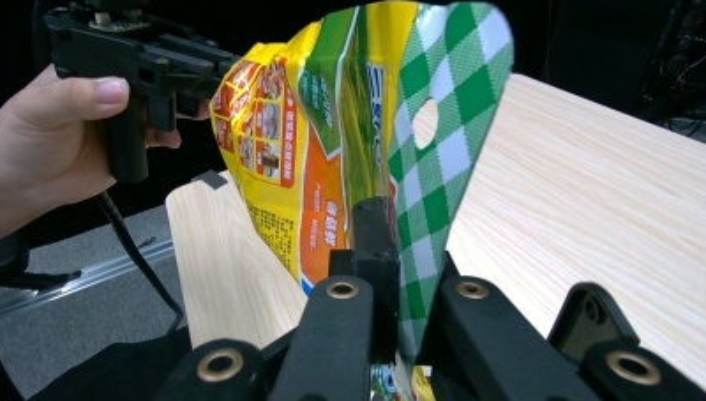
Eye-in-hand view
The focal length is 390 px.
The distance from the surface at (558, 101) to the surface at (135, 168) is 56.3 cm.
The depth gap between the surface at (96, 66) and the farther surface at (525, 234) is 16.5 cm.
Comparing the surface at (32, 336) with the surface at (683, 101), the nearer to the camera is the surface at (32, 336).
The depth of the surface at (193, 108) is 26.4 cm.
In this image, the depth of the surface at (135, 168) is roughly 27.7 cm.
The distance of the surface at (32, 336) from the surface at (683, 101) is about 242.6 cm.
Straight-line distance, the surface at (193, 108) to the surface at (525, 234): 31.4 cm.
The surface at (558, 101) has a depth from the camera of 57.1 cm.
